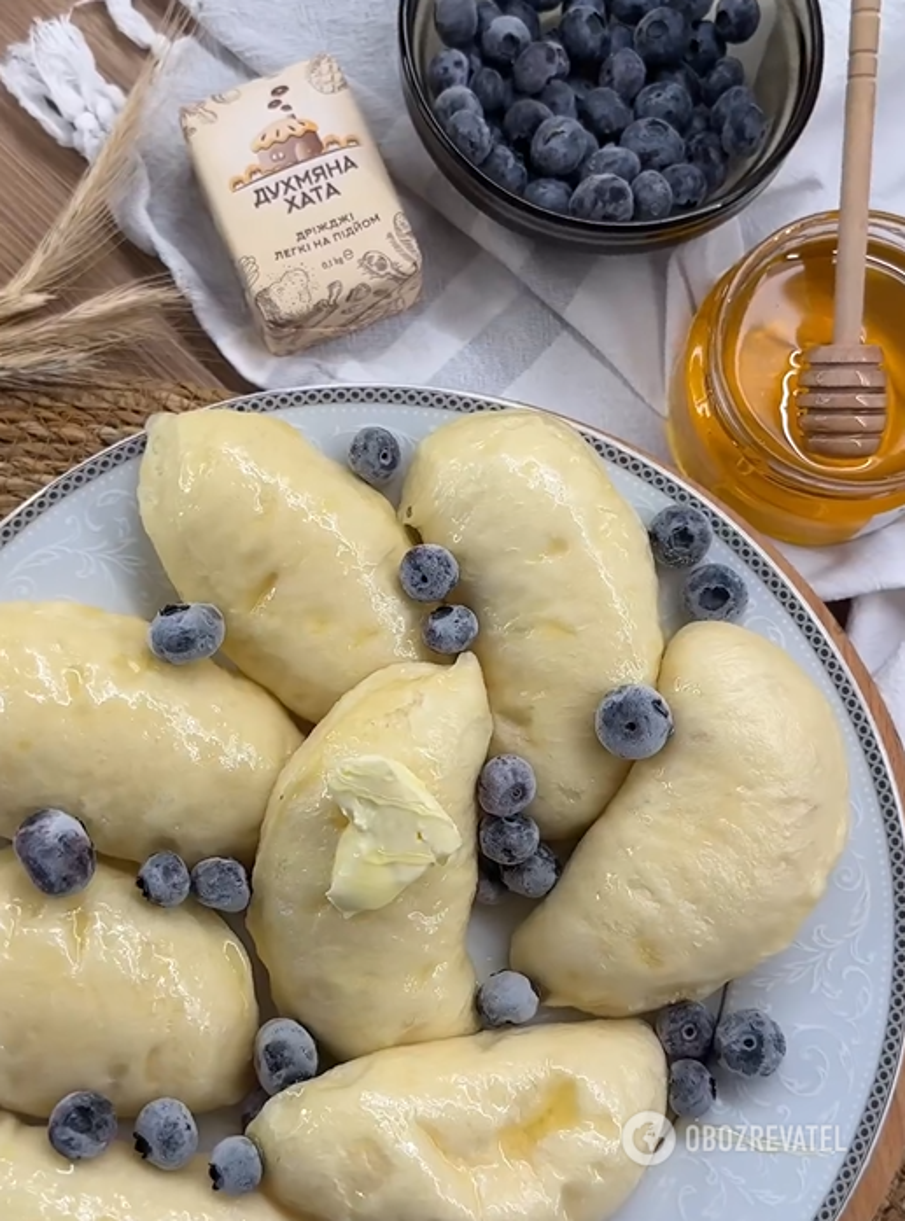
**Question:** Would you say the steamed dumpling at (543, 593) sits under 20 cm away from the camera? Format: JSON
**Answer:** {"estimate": false}

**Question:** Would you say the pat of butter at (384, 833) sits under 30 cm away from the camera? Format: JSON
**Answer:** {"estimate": false}

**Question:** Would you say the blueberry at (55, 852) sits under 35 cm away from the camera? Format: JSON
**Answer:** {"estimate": false}

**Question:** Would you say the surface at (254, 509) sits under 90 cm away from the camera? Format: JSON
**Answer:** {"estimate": true}

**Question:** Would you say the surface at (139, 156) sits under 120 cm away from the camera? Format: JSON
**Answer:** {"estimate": true}

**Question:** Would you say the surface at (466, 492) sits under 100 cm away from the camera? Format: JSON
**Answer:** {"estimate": true}

